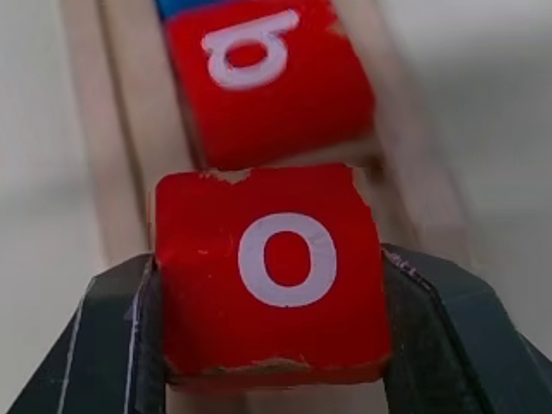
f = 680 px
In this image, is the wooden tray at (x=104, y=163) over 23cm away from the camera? No
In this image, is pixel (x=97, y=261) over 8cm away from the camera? Yes
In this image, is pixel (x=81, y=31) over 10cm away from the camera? Yes
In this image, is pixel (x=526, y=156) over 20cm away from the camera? No
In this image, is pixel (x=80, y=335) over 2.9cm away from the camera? Yes
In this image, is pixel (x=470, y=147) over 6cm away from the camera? Yes
